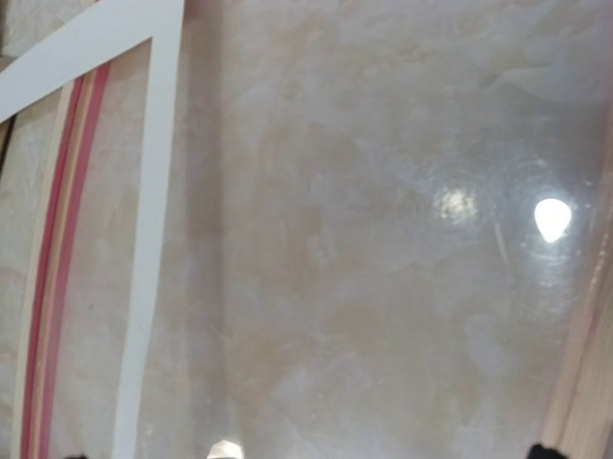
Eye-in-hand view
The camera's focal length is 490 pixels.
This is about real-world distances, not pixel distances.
1. Tell me how far it is between the spot at pixel (318, 417) and the spot at pixel (496, 446).
0.076 m
2. Farther one, the spot at pixel (441, 302) or the spot at pixel (79, 218)?
the spot at pixel (79, 218)
3. What depth does the camera see the spot at pixel (458, 177) at?
0.182 m
4. how far away is the spot at pixel (496, 446) from the camera in this shot
0.164 m
5. Does the spot at pixel (427, 227) appear deeper in the image than the spot at pixel (216, 374)? Write 1 for yes and 0 for no.
0
6. I want to know how far the spot at pixel (318, 417) is from the camera.
0.204 m
